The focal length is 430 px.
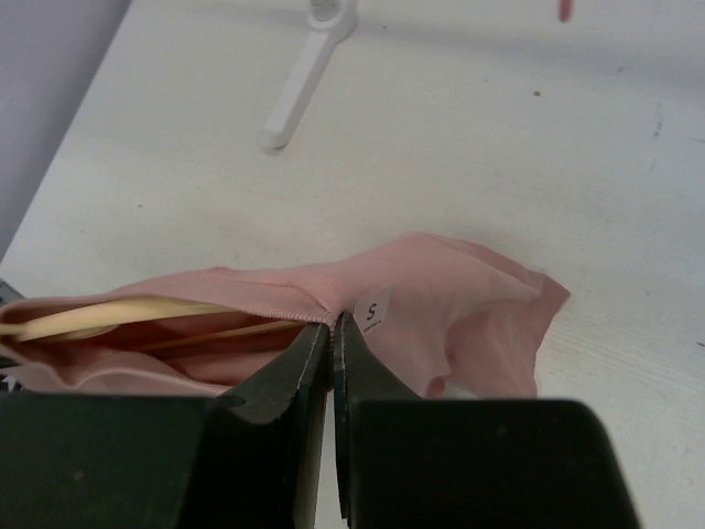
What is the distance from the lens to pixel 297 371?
0.089m

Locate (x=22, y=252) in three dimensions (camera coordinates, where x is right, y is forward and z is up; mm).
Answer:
(-547, 706, 30)

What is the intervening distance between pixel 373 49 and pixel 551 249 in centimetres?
32.0

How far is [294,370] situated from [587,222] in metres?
0.375

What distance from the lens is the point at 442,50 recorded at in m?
0.482

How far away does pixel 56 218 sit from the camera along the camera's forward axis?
0.691 metres

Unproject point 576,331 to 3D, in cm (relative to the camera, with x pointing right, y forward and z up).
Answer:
(19.3, 36.9, -5.2)

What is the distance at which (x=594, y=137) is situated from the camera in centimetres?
39.8

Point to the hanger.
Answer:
(89, 319)

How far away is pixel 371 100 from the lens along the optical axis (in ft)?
1.654

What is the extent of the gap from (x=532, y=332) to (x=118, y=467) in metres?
0.385

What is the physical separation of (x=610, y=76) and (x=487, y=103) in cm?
11.3

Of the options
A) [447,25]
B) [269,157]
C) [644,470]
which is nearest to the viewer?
[644,470]

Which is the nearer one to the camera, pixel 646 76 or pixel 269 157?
pixel 646 76

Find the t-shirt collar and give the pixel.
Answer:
[270,292]

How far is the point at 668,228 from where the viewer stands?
1.178 feet

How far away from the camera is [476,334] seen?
1.138ft

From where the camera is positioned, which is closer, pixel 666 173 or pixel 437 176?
pixel 666 173

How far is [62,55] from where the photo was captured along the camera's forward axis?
0.714 metres
